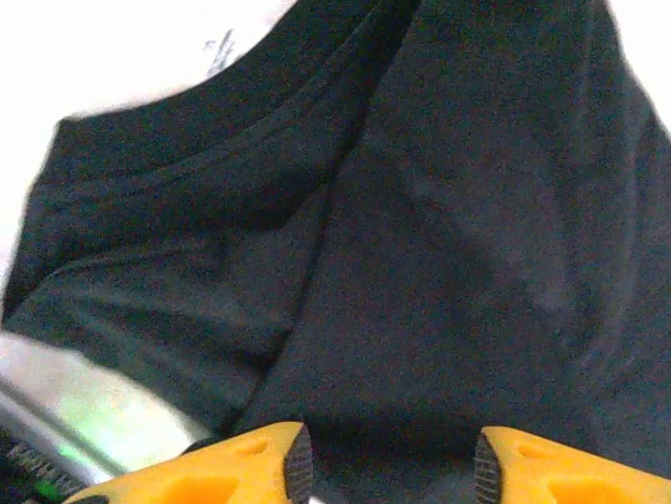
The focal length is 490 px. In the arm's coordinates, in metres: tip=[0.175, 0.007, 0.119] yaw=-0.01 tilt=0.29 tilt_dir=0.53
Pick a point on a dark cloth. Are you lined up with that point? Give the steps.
Dark cloth: at (472, 254)
Where the gripper would land: (329, 286)
Error right in the image ~ 0.056 m
Error up in the image ~ 0.010 m
Image right, in the arm's axes = (cos(yaw), sin(yaw)) = (cos(-0.01), sin(-0.01)) = (1.000, -0.010)
Image up, in the arm's axes = (-sin(yaw), cos(yaw)) = (0.010, 1.000)
Move = error right * image right + error up * image up = 0.056 * (1.000, -0.010) + 0.010 * (0.010, 1.000) = (0.056, 0.009) m
Goal = tip + move = (0.175, 0.007) + (0.056, 0.009) = (0.231, 0.016) m
Length of the move = sqrt(0.056**2 + 0.009**2) = 0.057 m
Lined up (within 0.02 m)? 0.057 >= 0.02, so no
